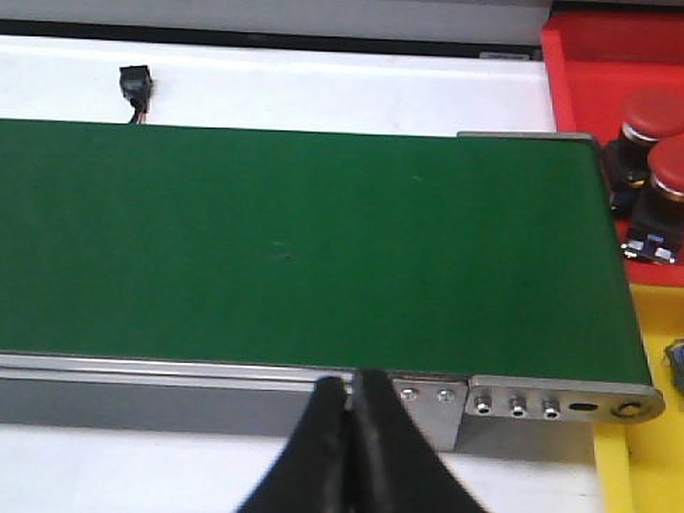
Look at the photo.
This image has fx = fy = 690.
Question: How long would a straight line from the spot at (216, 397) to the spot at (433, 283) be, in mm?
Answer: 112mm

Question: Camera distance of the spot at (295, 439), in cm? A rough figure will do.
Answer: 9cm

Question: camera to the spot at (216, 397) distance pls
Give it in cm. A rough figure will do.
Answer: 32cm

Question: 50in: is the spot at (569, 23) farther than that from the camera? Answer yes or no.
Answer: no

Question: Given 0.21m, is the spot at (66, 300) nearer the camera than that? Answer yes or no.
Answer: no

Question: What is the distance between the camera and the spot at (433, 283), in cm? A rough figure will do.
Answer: 32cm

